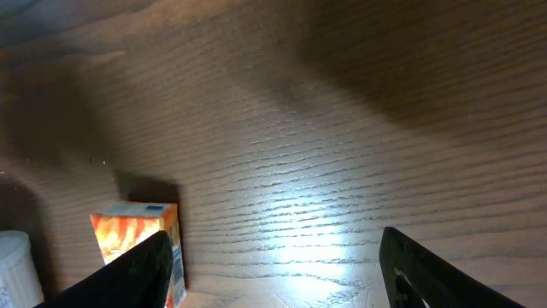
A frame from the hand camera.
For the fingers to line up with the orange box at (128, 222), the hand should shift 0.09 m left.
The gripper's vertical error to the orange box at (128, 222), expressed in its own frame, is 0.04 m down.
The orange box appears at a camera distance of 0.17 m.
